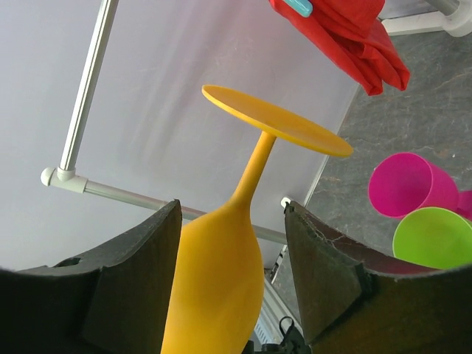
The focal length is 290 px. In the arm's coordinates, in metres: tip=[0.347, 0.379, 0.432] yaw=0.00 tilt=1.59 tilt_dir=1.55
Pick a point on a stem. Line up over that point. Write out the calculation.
Stem: pixel (246, 187)
Where the gripper would land: (242, 213)
Gap right in the picture ≈ 0.007 m
Gap up in the picture ≈ 0.013 m
Picture right, in the arm's axes = (cos(yaw), sin(yaw)) = (cos(0.00), sin(0.00)) = (1.000, 0.000)
Picture up, in the arm's axes = (-sin(yaw), cos(yaw)) = (0.000, 1.000)
Move = gap right × picture right + gap up × picture up = 0.007 × (1.000, 0.000) + 0.013 × (0.000, 1.000) = (0.007, 0.013) m
Goal = tip + move = (0.347, 0.379) + (0.007, 0.013) = (0.354, 0.392) m
Length of the move = √(0.007² + 0.013²) = 0.015 m
Already lined up (within 0.02 m)? 0.015 < 0.02, so yes
